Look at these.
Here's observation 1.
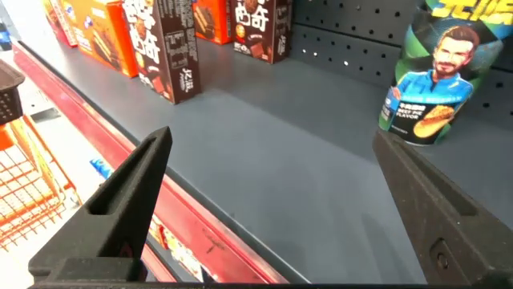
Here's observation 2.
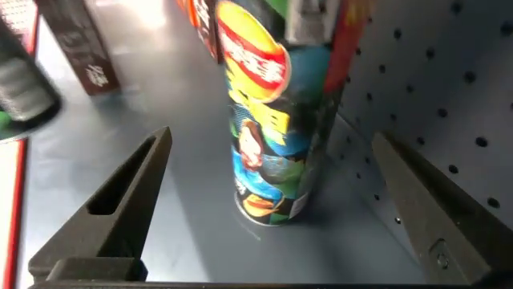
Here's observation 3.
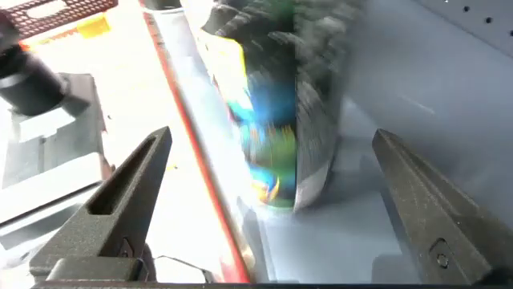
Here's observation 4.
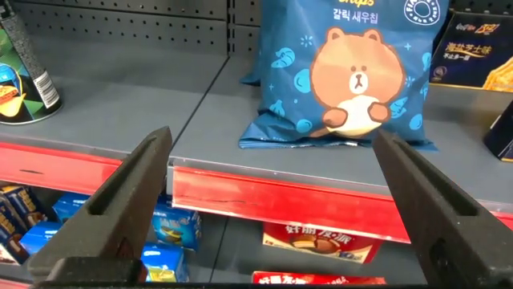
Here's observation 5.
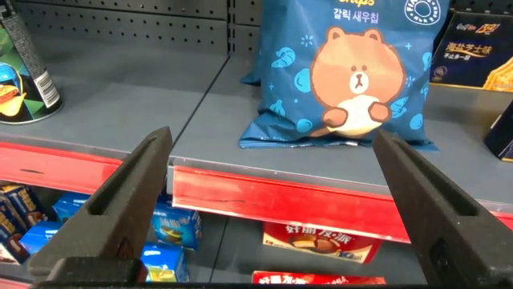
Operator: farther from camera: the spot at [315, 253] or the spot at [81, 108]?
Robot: the spot at [315, 253]
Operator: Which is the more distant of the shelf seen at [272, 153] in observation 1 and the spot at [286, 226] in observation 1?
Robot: the shelf seen at [272, 153] in observation 1
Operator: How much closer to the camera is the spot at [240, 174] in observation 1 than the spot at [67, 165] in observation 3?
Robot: 12.9 centimeters
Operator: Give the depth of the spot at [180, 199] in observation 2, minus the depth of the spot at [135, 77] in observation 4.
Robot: -12.2 centimeters
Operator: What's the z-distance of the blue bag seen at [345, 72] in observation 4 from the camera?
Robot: around 22.2 centimeters
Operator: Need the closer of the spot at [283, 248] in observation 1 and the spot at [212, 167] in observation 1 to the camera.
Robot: the spot at [283, 248] in observation 1
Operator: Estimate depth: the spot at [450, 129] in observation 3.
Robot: around 21.2 centimeters
